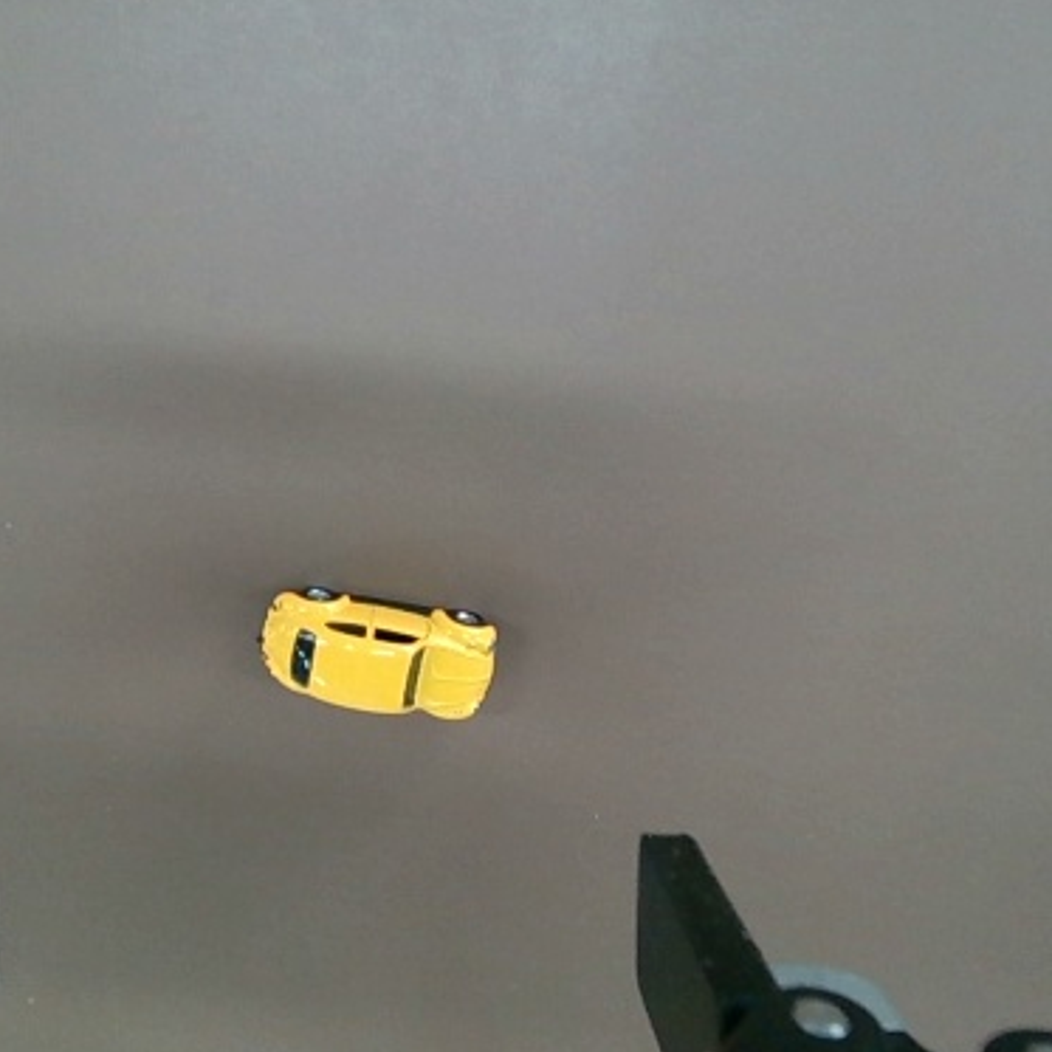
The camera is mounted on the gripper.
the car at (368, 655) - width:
4.8 cm
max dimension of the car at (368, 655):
10.5 cm
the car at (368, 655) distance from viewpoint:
47.5 cm
